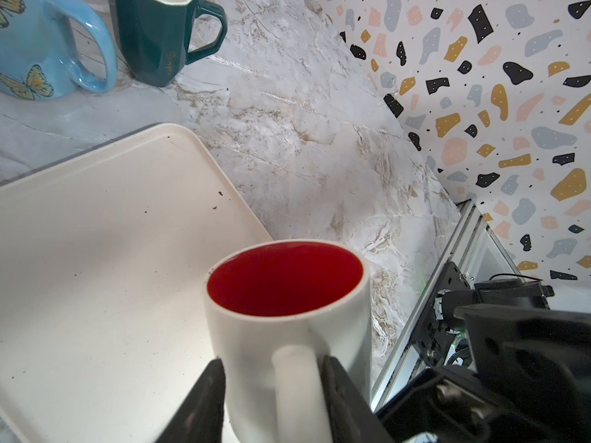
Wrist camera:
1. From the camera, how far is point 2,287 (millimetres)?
About 187 millimetres.
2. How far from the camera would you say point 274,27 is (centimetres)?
About 47.4 centimetres.
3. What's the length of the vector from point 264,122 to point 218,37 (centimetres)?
I'd say 11.9 centimetres.
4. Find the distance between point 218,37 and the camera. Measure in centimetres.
Its depth is about 30.0 centimetres.
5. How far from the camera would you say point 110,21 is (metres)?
About 0.312 metres from the camera.
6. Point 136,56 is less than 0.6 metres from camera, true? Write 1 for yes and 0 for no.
1
